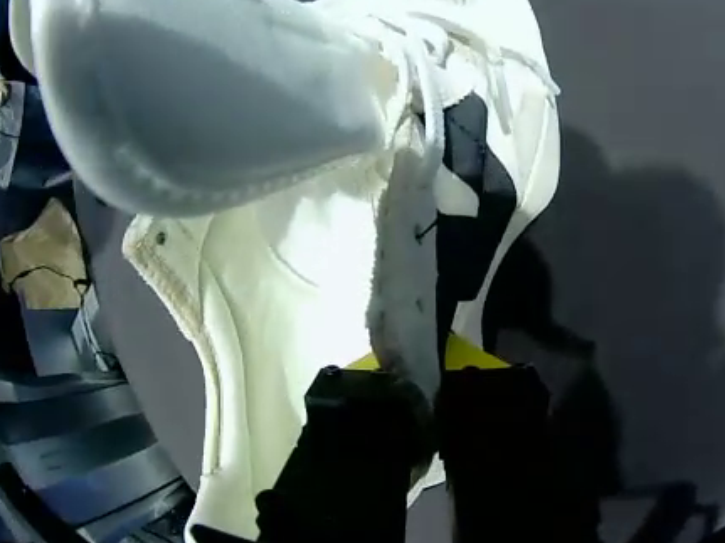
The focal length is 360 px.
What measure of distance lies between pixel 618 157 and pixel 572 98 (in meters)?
0.046

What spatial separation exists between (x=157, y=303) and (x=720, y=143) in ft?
1.572

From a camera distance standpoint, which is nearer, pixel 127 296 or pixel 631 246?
pixel 631 246

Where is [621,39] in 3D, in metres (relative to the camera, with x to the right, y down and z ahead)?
(0.165, -0.146, 0.149)

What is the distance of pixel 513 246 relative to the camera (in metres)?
0.190

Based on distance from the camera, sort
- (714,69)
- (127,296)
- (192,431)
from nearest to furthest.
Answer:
1. (714,69)
2. (192,431)
3. (127,296)

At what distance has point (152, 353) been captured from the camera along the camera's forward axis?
32.2 centimetres

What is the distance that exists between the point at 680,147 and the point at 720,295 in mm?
101

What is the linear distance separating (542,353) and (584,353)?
26 mm

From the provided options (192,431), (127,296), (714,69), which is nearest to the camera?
(714,69)

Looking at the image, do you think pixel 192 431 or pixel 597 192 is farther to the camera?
pixel 192 431

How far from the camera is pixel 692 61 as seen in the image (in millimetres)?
128

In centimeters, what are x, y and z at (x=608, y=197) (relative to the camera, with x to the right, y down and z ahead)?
(14.0, -3.8, 16.7)

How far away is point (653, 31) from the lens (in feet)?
0.450

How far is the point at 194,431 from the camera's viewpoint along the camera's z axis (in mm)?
307

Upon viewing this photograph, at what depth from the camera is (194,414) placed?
30.3 cm

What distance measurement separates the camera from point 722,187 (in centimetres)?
13.2

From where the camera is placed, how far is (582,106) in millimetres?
167

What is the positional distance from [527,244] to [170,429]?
389 mm

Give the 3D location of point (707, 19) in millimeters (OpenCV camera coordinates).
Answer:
(246, -173, 113)

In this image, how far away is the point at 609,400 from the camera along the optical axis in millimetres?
173

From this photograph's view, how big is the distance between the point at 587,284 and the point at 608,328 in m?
0.031

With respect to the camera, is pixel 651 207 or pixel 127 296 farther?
pixel 127 296
